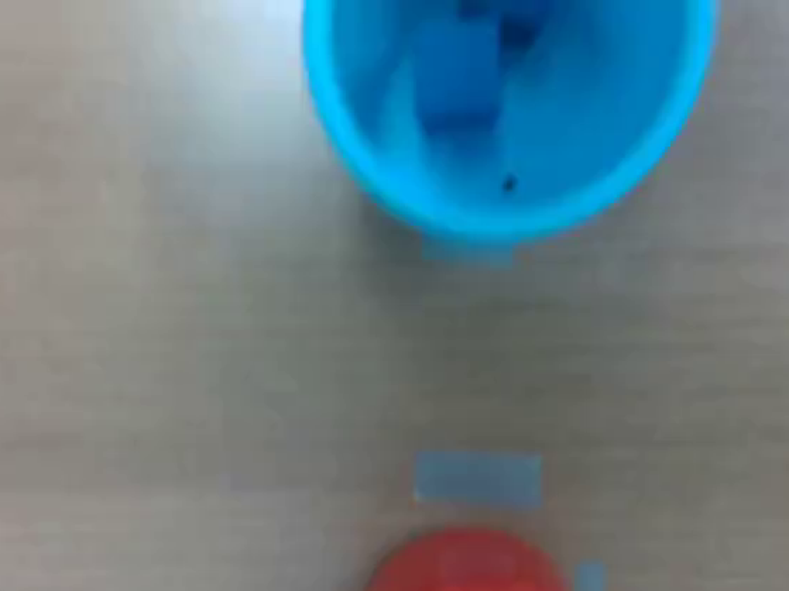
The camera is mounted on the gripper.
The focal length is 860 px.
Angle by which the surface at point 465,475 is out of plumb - 89°
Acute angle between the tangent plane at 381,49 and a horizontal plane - 69°
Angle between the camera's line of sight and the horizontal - 86°
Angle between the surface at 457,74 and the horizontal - 8°
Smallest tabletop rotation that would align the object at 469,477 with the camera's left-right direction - 3°
